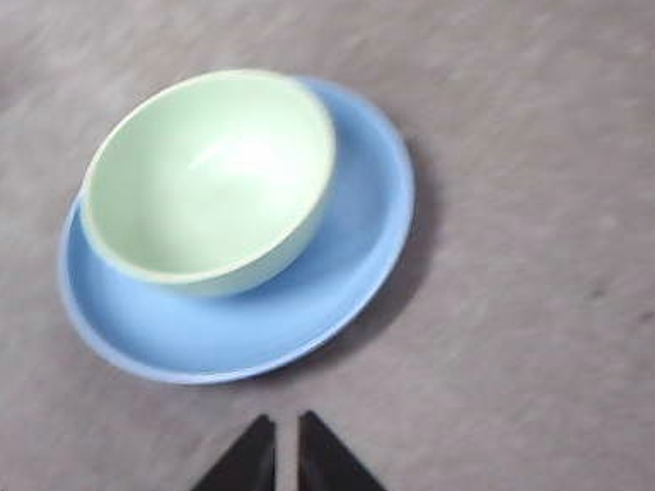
Query: How far does pixel (130, 379) sit from the bowl at (210, 181) in cm? Just the number.
Result: 12.4
Query: How far does the camera sit from the plate at (355, 259) in cm? Just the number.
Result: 40.7
Query: what depth is pixel (75, 304) at
[cm] Just the number.
Result: 40.3
Query: What distance is the bowl at (210, 181) from the camera at in cm? Just the number.
Result: 45.0
Query: Work out which of pixel (597, 488) and pixel (401, 72) is closer to the camera.
Result: pixel (597, 488)
Query: Checking: how far is pixel (130, 379) from my camera right now in cm? Just the number.
Result: 40.3
